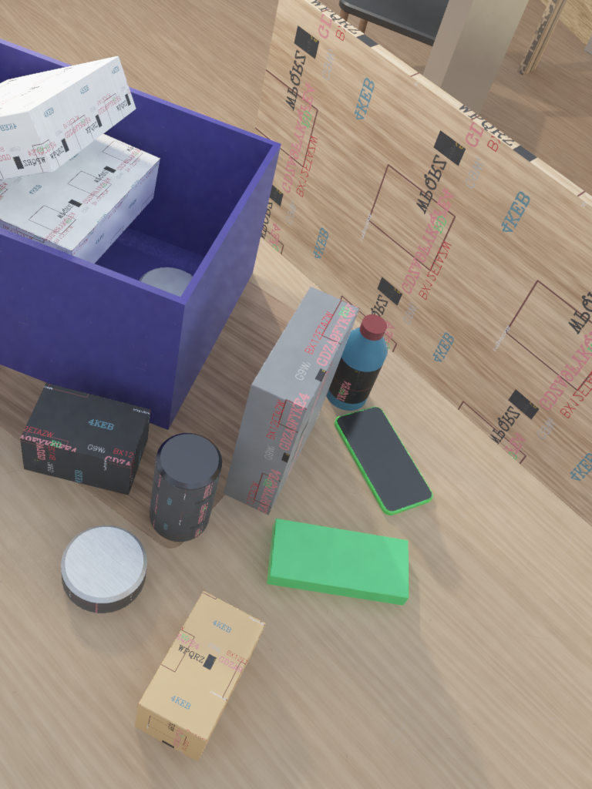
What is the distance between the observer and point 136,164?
99.7 centimetres

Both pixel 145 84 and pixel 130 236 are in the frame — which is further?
pixel 145 84

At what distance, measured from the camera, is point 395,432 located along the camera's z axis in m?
1.018

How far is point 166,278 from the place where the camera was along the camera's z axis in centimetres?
105.6

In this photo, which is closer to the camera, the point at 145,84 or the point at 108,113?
the point at 108,113

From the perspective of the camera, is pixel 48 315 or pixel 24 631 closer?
pixel 24 631

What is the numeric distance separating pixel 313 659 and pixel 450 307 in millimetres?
735

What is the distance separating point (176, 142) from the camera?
101.4 centimetres

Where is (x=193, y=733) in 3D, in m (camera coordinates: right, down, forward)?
(-0.088, 0.293, 0.695)

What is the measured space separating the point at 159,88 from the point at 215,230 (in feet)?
6.497

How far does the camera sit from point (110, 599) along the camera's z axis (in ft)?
2.599

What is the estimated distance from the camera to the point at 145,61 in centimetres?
293.2

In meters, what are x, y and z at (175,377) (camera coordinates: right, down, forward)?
(-0.132, -0.018, 0.883)

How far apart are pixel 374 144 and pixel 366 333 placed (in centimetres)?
51.6

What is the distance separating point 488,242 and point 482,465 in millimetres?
406

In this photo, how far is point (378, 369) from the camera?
98.1 cm

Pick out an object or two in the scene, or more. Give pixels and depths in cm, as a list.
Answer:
- can [103, 569]: 80.7 cm
- phone [383, 461]: 98.8 cm

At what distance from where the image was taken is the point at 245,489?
0.900 m
